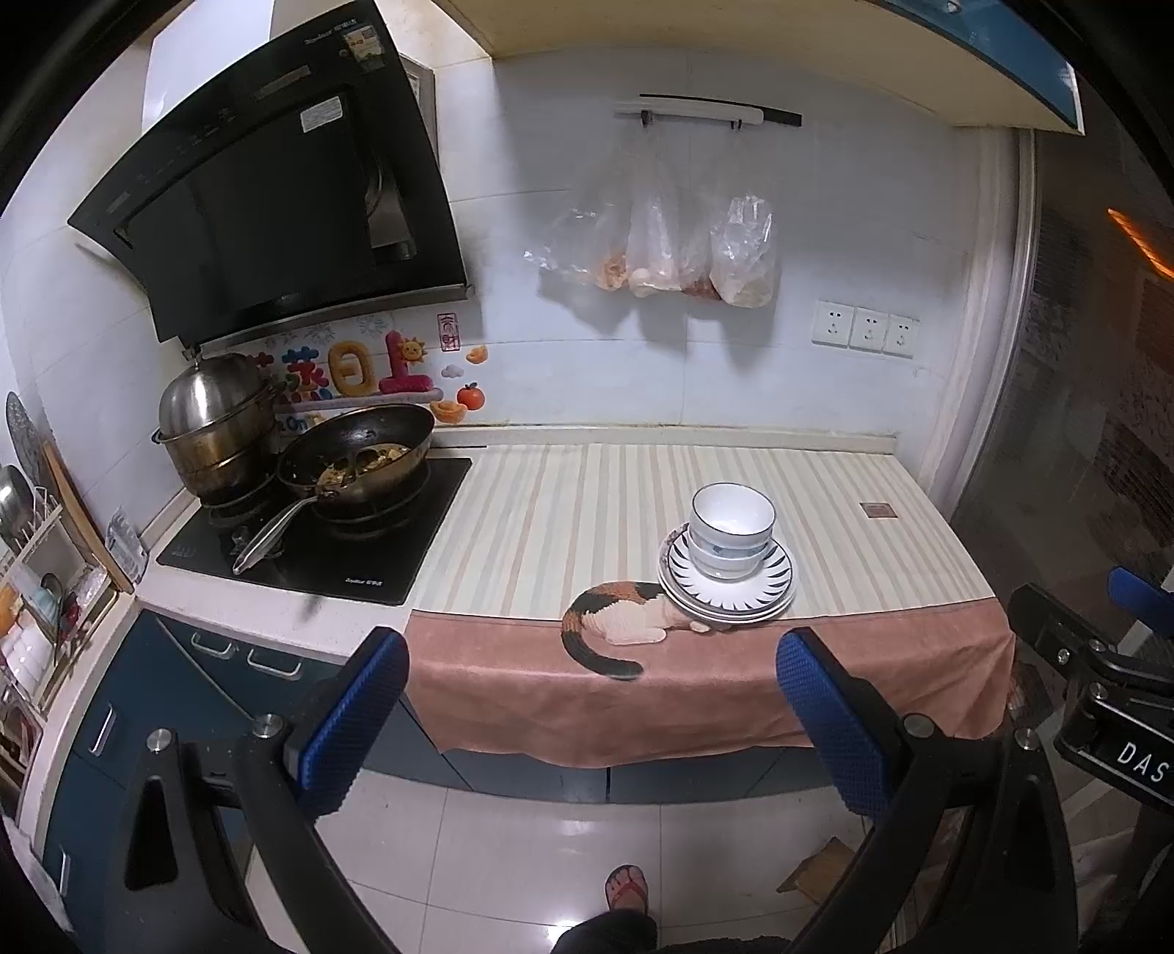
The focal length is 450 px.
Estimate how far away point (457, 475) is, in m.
0.862
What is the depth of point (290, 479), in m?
0.665
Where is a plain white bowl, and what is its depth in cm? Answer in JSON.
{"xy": [731, 514], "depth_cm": 58.5}
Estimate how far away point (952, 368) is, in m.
0.700
